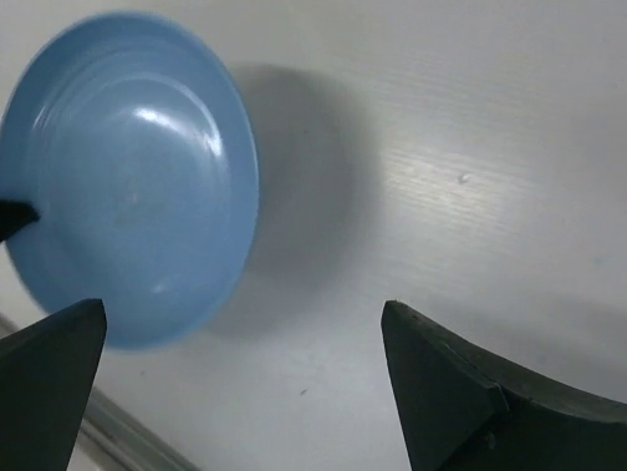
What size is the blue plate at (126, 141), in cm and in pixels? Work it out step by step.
Actual span ≈ 19.4 cm
Edge pixels: (94, 18), (160, 341)
Apparent span = sqrt((160 - 94)^2 + (341 - 18)^2) = 330 px
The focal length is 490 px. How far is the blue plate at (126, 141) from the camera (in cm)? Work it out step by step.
Distance = focal length * actual span / apparent span = 490 * 19.4 / 330 = 28.8 cm
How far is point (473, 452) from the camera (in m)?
0.086
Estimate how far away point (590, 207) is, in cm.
24.4
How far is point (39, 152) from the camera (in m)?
0.329
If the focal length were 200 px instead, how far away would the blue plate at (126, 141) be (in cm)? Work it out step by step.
Distance = focal length * actual span / apparent span = 200 * 19.4 / 330 = 11.8 cm
